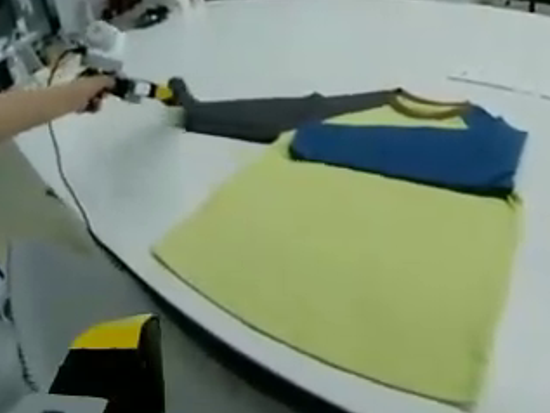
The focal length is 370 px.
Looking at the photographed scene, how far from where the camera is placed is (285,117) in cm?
58.9

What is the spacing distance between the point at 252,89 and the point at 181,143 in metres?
0.19

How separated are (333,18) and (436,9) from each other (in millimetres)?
319

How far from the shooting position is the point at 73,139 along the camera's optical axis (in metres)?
0.75

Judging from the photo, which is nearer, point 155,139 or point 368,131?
point 368,131

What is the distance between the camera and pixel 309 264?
0.36 meters

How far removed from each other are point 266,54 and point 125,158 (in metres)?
0.43

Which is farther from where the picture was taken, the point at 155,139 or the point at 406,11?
the point at 406,11

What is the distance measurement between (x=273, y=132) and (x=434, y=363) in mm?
409

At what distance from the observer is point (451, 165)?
0.41 metres

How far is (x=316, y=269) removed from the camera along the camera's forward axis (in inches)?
14.06

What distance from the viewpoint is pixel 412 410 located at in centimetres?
23.7

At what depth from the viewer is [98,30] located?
1.552 feet

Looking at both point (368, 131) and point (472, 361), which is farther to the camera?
point (368, 131)

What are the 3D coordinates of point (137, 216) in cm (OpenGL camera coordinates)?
(-19.4, -1.7, -49.2)

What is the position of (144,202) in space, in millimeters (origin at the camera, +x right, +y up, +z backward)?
(-190, 2, -511)

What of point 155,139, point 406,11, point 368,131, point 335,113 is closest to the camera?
point 368,131

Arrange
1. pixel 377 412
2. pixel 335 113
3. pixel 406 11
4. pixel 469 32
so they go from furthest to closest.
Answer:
pixel 406 11, pixel 469 32, pixel 335 113, pixel 377 412

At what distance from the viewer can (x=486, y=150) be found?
412 millimetres

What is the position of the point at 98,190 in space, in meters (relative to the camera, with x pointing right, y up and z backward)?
(-0.300, 0.018, -0.567)

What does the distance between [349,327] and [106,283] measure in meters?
0.30

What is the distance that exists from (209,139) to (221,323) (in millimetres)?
338

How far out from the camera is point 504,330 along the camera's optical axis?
255 mm
